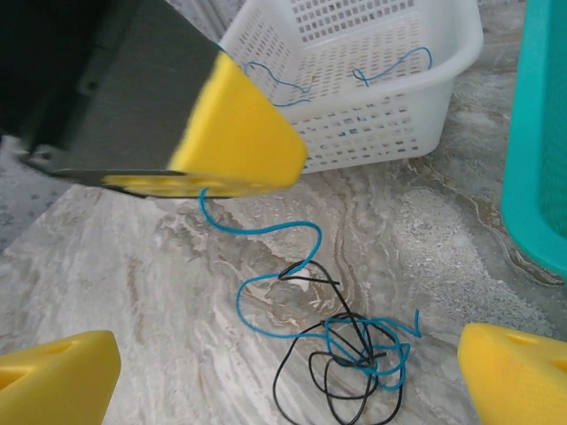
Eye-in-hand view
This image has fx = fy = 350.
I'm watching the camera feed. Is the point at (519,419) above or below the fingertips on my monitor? below
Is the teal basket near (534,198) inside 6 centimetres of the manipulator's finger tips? nope
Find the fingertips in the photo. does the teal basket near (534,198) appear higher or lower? higher
